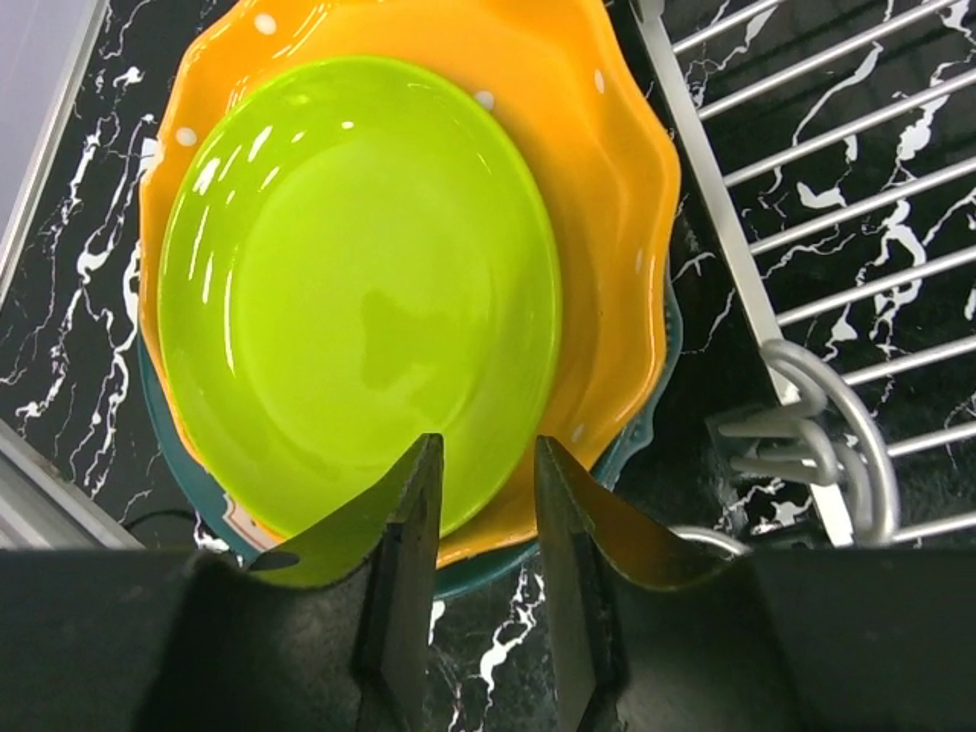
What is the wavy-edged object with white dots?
It is an orange plate or shallow dish.
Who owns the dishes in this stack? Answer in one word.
Unknown
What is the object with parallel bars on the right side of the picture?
It is a metal wire rack, which looks like a dish rack.
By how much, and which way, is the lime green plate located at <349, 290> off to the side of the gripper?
Probably 4.5 centimeters left.
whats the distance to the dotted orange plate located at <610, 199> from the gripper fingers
7.4 centimeters from the fingertips.
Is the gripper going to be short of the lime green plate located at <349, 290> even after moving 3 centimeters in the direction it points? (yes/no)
yes
